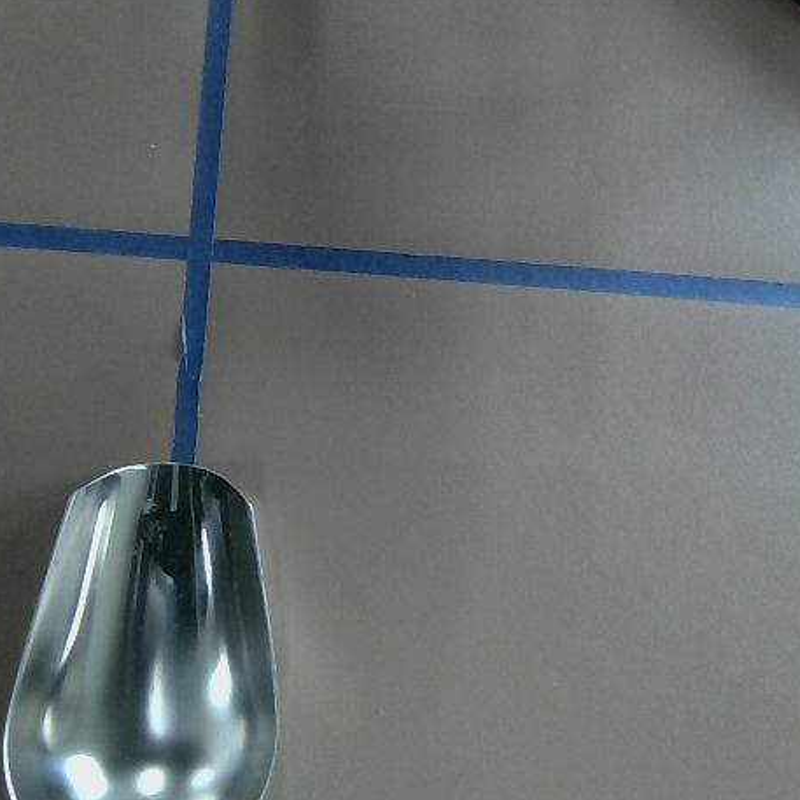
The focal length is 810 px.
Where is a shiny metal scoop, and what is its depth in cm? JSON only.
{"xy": [142, 723], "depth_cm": 30.3}
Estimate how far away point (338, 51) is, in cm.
34.3
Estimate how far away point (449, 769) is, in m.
0.335
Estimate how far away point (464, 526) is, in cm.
33.9
